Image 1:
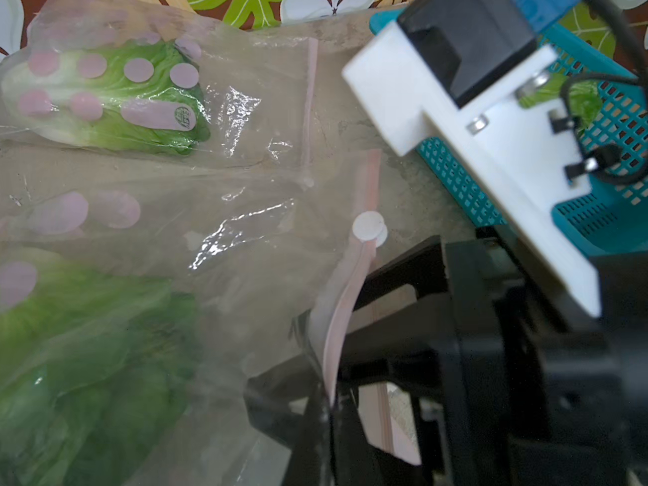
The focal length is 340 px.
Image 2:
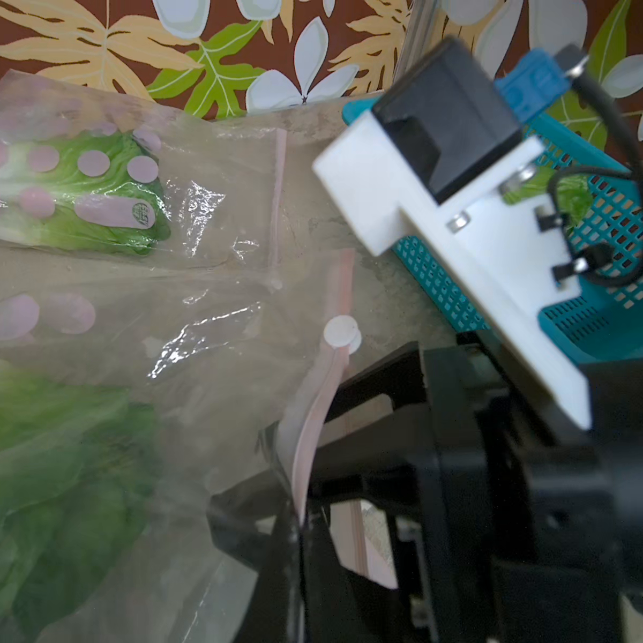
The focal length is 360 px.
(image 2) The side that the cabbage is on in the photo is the left.
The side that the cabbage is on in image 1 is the left.
